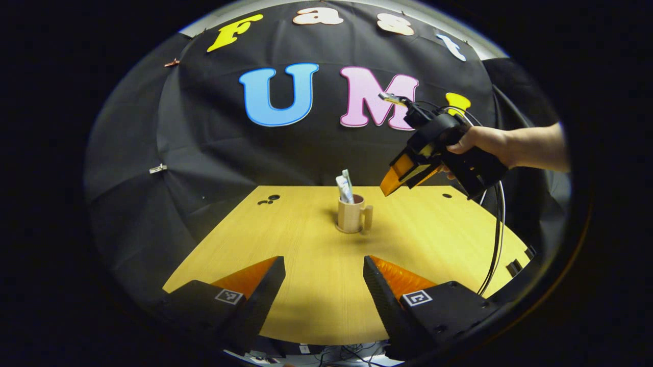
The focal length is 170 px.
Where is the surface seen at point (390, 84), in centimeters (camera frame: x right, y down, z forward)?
(27.1, -49.9, 52.2)

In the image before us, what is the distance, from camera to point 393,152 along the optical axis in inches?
27.56

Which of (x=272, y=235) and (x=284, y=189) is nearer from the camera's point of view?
(x=272, y=235)

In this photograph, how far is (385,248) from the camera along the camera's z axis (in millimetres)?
376

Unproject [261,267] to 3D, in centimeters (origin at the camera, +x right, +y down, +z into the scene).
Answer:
(-5.5, 7.7, 11.7)

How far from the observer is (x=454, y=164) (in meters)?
0.190

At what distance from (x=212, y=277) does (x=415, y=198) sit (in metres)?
0.797

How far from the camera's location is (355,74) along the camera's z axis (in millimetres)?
501

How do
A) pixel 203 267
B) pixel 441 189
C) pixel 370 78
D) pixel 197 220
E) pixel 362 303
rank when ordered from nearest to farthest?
pixel 362 303, pixel 203 267, pixel 370 78, pixel 197 220, pixel 441 189

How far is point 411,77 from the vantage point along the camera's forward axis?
0.494m

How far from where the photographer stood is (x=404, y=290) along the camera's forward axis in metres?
0.080

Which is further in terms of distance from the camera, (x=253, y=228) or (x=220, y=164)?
(x=220, y=164)

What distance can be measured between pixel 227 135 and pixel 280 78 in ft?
1.181

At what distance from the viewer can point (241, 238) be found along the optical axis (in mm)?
418

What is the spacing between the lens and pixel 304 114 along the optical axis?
58.7 centimetres

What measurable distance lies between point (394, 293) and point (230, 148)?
783 millimetres

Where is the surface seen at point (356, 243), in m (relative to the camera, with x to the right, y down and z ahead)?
(0.080, 0.166, 0.405)

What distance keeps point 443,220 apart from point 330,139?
0.575 meters

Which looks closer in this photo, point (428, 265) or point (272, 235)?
point (428, 265)

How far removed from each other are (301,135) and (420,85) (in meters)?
0.618

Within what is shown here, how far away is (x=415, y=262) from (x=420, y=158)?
27.9 centimetres

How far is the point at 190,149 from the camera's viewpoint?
0.542 m

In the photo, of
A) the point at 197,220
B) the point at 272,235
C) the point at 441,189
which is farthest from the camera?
the point at 441,189
